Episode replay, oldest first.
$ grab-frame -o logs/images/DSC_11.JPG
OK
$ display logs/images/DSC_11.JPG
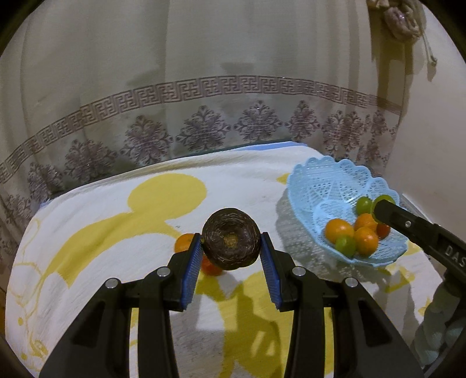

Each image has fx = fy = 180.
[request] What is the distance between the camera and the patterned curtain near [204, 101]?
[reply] Approximately 38.0 cm.
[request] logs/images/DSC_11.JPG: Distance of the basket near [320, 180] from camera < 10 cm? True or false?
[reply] false
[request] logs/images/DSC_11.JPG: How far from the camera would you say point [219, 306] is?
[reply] Its depth is about 16.6 cm.
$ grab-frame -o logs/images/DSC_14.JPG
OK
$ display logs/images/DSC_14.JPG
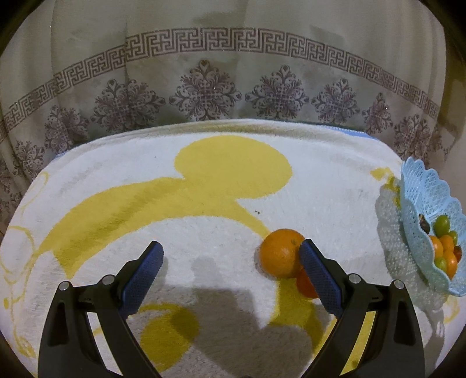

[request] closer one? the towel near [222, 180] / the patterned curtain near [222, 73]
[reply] Going with the towel.
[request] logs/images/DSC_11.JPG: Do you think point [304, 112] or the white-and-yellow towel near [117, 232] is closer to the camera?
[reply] Going with the white-and-yellow towel near [117, 232].
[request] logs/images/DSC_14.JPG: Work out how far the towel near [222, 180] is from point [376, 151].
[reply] Roughly 29.7 cm.
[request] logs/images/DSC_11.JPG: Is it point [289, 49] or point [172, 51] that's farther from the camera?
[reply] Probably point [289, 49].
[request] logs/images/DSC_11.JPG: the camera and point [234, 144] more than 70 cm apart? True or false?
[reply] false
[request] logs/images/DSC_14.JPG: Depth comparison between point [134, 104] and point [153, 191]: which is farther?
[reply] Point [134, 104], by depth.
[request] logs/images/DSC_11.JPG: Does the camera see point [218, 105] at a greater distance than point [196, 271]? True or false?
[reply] true
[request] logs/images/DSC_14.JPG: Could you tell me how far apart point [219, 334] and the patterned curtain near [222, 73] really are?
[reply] I get 37.5 cm.
